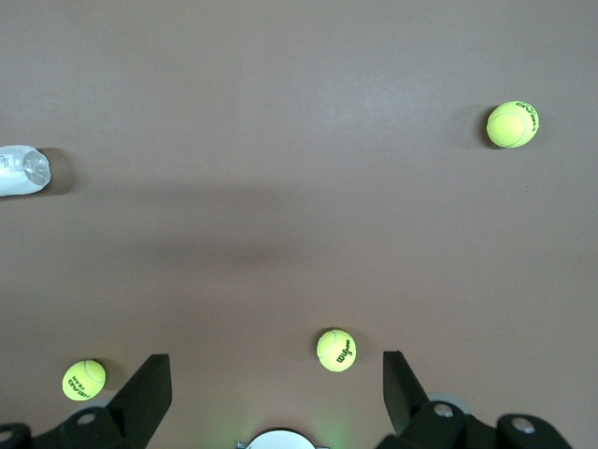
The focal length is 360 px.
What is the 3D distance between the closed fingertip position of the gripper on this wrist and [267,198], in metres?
0.452

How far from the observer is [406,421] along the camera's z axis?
0.116 m

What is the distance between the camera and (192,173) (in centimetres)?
59.5

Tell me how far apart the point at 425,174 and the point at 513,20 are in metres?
0.253

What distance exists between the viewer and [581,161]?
57.2cm

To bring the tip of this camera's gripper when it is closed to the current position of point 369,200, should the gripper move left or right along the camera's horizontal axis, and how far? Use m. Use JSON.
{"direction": "right", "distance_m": 0.123}

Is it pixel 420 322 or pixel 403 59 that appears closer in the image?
pixel 403 59

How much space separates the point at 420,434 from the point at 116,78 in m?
0.639

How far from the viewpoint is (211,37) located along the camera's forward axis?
0.547 m

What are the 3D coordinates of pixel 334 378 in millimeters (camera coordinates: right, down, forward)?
(61, 286, 677)

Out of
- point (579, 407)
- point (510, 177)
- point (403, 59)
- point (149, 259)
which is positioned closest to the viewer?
point (403, 59)

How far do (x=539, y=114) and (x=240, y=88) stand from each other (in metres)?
0.468

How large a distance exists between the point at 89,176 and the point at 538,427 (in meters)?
0.672

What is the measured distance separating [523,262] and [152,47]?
699mm

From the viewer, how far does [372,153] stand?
0.580m

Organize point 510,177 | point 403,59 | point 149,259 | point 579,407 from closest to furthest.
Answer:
1. point 403,59
2. point 510,177
3. point 149,259
4. point 579,407

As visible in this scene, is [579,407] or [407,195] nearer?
[407,195]

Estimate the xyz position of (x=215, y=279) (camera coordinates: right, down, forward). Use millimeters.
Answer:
(-152, 94, 638)

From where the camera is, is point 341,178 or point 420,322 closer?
point 341,178

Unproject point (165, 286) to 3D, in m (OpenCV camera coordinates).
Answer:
(-0.242, 0.108, 0.644)

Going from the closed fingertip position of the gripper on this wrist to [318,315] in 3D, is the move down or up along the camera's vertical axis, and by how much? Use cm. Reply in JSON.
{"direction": "down", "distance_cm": 10.1}

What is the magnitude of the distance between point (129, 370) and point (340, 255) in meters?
0.460

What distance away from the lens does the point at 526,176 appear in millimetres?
580

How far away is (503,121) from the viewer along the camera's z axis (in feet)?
1.703

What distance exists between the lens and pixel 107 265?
2.092 ft

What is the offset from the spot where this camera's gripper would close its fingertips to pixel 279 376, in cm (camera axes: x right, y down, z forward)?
(-3.0, 22.4, 51.6)

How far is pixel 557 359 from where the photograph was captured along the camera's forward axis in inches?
25.77
